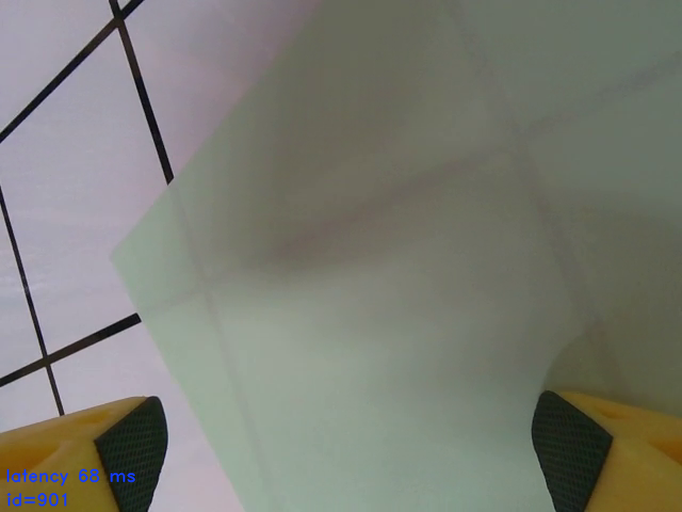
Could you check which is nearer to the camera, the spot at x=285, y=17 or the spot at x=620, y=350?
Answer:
The spot at x=620, y=350
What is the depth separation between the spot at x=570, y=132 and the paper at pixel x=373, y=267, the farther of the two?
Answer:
2 centimetres
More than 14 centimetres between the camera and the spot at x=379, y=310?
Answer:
No
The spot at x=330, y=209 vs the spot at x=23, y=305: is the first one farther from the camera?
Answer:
No
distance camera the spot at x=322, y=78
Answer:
11 centimetres
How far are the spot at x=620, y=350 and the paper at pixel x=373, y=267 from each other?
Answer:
6 centimetres
